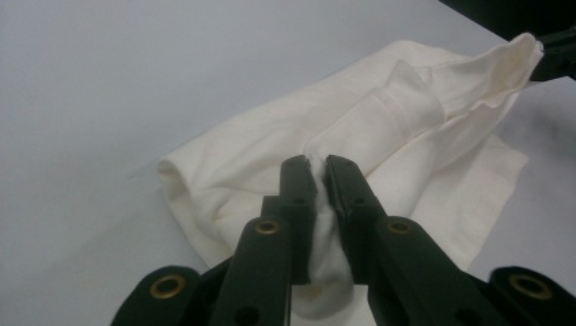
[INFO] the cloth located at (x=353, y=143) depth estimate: 16.0 centimetres
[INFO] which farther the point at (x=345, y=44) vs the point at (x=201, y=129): the point at (x=345, y=44)
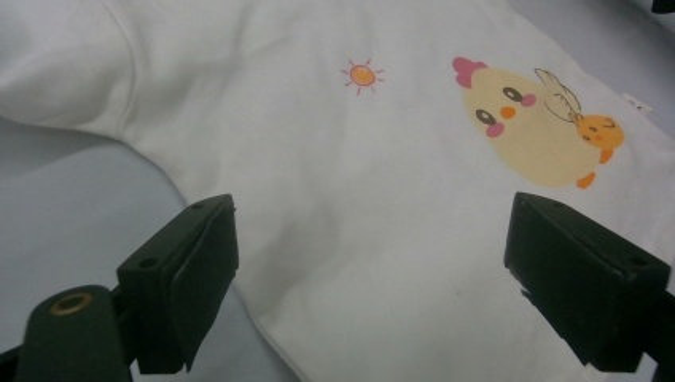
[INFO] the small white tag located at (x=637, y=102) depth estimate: 25.3 centimetres
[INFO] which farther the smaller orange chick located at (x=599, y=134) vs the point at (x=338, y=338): the smaller orange chick located at (x=599, y=134)
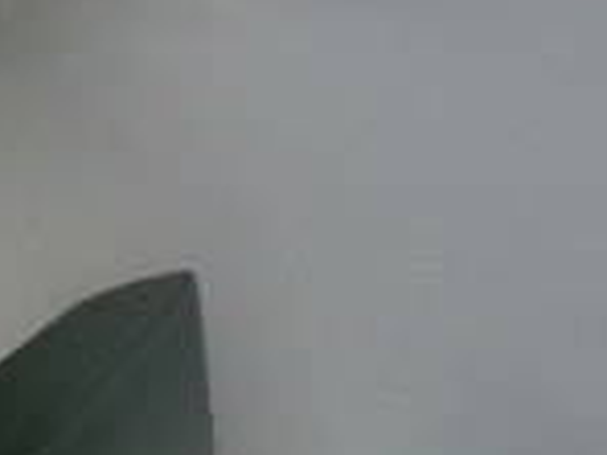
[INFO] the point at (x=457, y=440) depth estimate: 18.0 centimetres
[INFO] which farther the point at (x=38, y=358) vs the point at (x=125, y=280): the point at (x=125, y=280)
